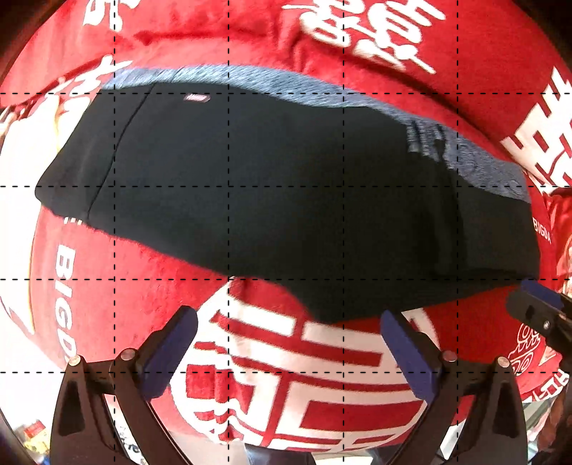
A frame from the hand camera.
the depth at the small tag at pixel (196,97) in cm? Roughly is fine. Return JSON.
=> {"result_cm": 18}
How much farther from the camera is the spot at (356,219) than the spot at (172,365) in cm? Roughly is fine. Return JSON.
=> {"result_cm": 9}
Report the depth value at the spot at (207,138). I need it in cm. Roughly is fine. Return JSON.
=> {"result_cm": 18}
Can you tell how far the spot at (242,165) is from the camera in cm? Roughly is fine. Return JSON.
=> {"result_cm": 18}
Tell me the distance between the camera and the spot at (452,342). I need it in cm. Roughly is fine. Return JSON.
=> {"result_cm": 18}
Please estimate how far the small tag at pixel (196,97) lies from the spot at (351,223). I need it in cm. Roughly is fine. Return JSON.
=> {"result_cm": 20}
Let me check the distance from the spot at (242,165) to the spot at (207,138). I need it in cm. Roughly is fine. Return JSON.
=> {"result_cm": 5}
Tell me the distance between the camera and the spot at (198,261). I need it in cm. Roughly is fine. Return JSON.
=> {"result_cm": 17}
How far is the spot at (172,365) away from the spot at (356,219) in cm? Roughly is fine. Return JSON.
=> {"result_cm": 16}
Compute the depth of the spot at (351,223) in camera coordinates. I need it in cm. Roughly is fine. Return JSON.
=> {"result_cm": 17}
